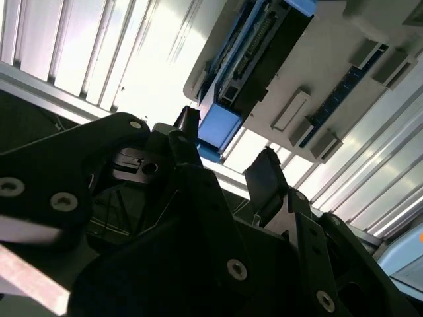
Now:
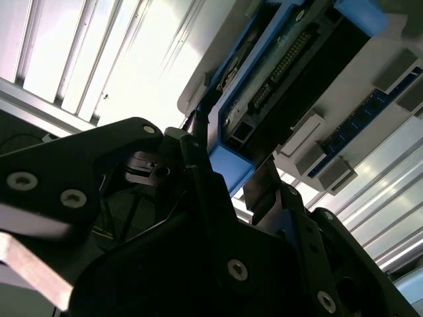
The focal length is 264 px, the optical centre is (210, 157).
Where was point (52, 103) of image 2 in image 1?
[78, 96]
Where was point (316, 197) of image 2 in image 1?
[310, 170]
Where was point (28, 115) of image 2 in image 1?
[58, 108]
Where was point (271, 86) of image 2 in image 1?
[248, 57]
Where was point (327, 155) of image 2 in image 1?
[314, 127]
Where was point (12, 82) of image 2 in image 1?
[45, 81]
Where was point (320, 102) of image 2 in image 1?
[306, 82]
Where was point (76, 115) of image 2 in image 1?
[98, 106]
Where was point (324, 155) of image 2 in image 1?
[312, 127]
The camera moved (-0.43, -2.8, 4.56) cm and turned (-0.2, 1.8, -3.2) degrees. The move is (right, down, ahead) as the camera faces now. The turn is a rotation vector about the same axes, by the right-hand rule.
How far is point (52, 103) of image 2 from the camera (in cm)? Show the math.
Same point in image 1: (78, 96)
Lens distortion: small
With the camera's turn undone = (78, 96) rotated by (0.2, -1.8, 3.2) degrees = (71, 86)
Shift in x = 71 − 52 = 19 px
Pixels from centre = 71 − 210 = -139 px
Depth = (focal length × move right − pixels from centre × move ahead) / shift = (264 × (-0.43) − (-139) × 4.56) / 19 = (-113.52 − (-633.84)) / 19 = 520.32 / 19 = 27.4 cm
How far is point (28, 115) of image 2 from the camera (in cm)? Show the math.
Same point in image 1: (58, 108)
Lens distortion: small
With the camera's turn undone = (58, 108) rotated by (0.2, -1.8, 3.2) degrees = (50, 97)
Shift in x = 50 − 28 = 22 px
Pixels from centre = 50 − 210 = -160 px
Depth = (focal length × move right − pixels from centre × move ahead) / shift = (264 × (-0.43) − (-160) × 4.56) / 22 = (-113.52 − (-729.6)) / 22 = 616.08 / 22 = 28.0 cm
